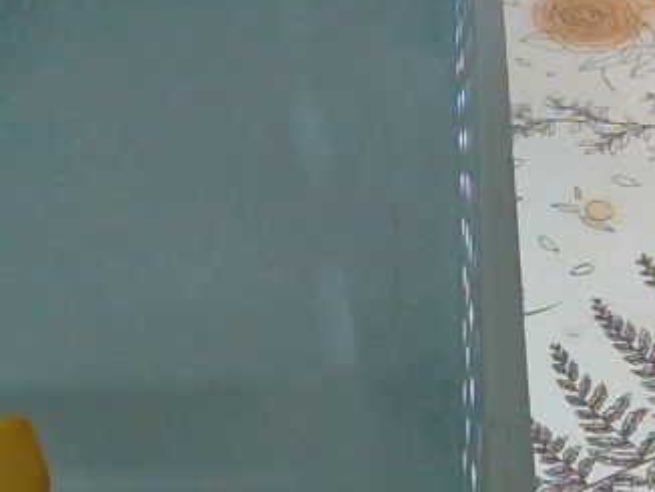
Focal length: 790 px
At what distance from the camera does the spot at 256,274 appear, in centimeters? 21.8
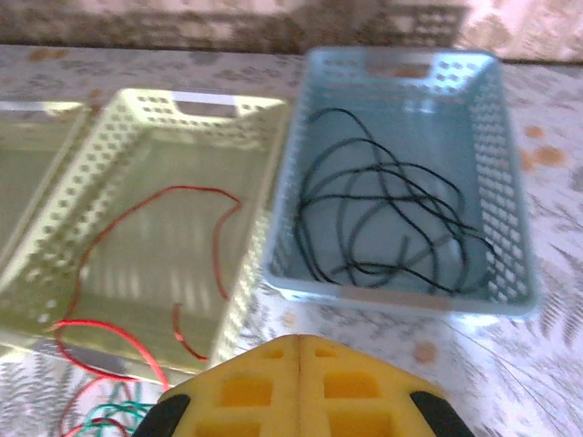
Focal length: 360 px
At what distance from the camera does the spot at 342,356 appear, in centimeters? 7.8
